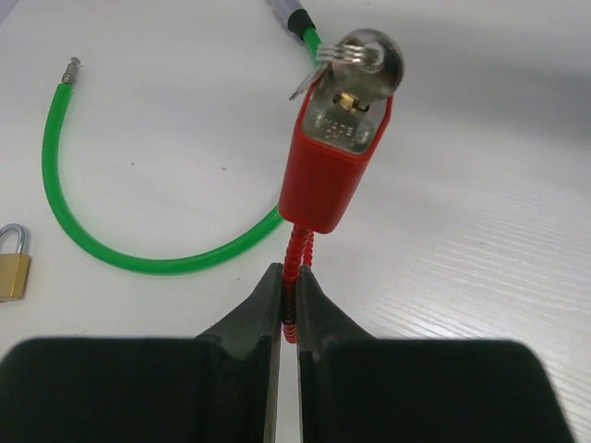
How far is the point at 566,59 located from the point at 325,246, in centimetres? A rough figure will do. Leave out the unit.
23
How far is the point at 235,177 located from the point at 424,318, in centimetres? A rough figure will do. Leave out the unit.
18
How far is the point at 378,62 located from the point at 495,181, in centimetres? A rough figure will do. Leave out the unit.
21
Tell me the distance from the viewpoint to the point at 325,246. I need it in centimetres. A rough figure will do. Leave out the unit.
26
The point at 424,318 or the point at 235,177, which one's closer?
point at 424,318
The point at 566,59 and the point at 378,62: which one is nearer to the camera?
point at 378,62
